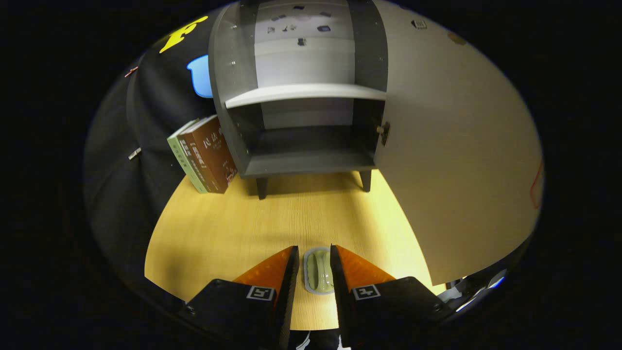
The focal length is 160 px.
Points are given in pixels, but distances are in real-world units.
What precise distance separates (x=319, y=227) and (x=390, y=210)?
7.95 inches

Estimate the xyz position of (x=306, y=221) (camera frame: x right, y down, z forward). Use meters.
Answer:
(-0.022, 0.116, 0.386)

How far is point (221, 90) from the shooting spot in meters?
0.208

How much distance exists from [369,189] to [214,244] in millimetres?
466

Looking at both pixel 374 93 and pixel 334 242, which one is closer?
pixel 374 93

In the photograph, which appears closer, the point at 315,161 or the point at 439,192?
the point at 439,192

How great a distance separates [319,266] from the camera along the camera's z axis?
271mm

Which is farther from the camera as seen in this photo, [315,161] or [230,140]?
[315,161]

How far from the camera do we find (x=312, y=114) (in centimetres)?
56.3

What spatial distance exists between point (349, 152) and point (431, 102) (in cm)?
28.2

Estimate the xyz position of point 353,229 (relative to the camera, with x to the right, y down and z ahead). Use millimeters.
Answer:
(93, 134, 363)

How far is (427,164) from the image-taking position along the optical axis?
18.8cm

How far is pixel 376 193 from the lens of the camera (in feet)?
1.475

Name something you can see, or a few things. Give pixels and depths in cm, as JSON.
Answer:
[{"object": "little dish", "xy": [318, 270], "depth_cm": 26.7}, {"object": "pale shelf", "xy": [306, 92], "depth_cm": 24.2}, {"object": "small metal fitting", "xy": [383, 130], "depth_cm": 30.0}]

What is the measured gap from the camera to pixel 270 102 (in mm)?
505

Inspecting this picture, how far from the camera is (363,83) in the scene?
0.374 meters

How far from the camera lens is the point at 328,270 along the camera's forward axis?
0.868 ft

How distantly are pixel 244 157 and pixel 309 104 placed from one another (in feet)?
1.153
